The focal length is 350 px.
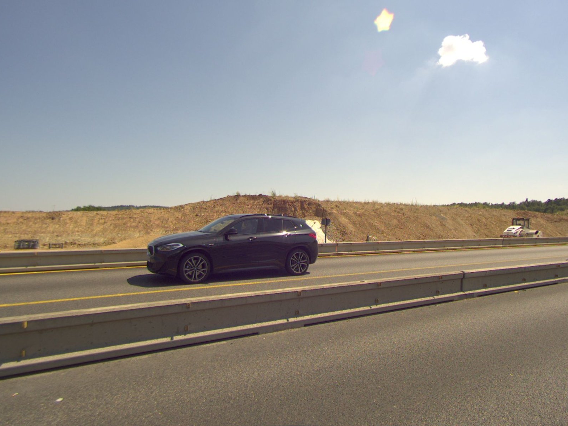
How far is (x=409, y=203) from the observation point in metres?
60.7

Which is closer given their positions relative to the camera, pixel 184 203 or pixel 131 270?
pixel 131 270

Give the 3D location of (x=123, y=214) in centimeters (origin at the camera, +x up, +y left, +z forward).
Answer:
(-18, 2233, 4945)

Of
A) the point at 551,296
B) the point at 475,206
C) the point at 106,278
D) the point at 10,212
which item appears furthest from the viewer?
the point at 475,206

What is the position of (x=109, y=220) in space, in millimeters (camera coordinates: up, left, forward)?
(-936, 23567, 48128)

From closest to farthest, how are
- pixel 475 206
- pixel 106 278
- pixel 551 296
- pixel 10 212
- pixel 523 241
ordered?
pixel 551 296 < pixel 106 278 < pixel 523 241 < pixel 10 212 < pixel 475 206

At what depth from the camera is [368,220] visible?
164 ft

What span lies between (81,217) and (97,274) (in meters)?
45.7

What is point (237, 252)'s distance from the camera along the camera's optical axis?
844 cm

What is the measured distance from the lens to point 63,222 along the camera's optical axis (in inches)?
1826

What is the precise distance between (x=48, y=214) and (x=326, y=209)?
37.2m

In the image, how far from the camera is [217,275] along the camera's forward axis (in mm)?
8277

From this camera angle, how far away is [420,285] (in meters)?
6.16

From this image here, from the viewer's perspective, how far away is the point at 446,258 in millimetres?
12547

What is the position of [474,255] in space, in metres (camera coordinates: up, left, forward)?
(-1.60, -7.42, 13.36)

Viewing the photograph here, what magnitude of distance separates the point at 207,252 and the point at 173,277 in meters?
1.03

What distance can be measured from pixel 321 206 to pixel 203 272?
41906 millimetres

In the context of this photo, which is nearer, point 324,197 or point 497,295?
point 497,295

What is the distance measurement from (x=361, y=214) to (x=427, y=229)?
10.9 m

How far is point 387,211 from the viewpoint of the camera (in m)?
54.6

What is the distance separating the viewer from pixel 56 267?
30.8 ft

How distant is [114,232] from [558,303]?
47989 mm

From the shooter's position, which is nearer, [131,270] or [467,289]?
[467,289]
